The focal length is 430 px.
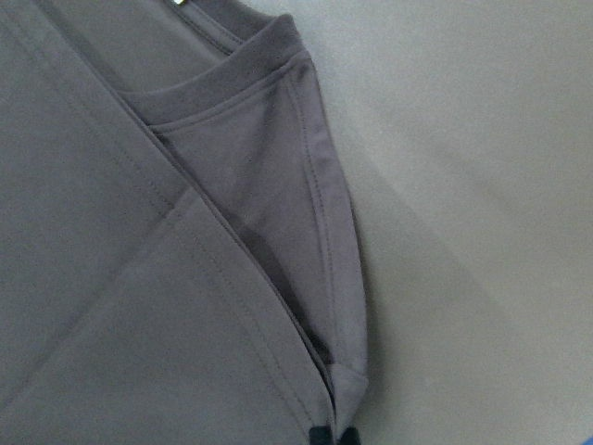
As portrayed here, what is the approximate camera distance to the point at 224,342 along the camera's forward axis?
20.0 cm

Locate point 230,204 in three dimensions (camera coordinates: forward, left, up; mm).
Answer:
(209, 33, 8)

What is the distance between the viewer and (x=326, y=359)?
18.1 cm

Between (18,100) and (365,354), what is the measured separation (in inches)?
9.10

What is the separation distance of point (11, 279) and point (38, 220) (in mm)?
35

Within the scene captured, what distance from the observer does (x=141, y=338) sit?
0.700ft

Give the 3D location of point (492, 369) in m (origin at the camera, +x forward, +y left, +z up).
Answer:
(0.179, -0.081, -0.062)

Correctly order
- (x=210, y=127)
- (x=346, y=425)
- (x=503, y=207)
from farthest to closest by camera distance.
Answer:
(x=210, y=127) → (x=503, y=207) → (x=346, y=425)

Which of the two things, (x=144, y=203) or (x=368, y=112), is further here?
(x=144, y=203)

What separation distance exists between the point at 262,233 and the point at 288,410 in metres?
0.08

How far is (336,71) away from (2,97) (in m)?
0.19

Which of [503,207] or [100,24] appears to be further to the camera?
[100,24]

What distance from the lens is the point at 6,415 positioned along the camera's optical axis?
0.22 meters

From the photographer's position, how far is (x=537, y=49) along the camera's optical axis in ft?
0.59

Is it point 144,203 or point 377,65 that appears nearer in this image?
point 377,65

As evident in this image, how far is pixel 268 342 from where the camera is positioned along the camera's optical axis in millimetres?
191

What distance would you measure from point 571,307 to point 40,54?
0.962 feet

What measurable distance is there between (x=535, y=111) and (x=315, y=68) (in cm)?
9.6

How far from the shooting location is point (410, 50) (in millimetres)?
189

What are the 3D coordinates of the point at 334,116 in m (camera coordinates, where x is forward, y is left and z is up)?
(0.195, -0.017, 0.048)

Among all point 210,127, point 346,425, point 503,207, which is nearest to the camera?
point 346,425

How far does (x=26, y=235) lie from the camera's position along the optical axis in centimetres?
23.6

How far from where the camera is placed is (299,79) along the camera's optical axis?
0.653 ft
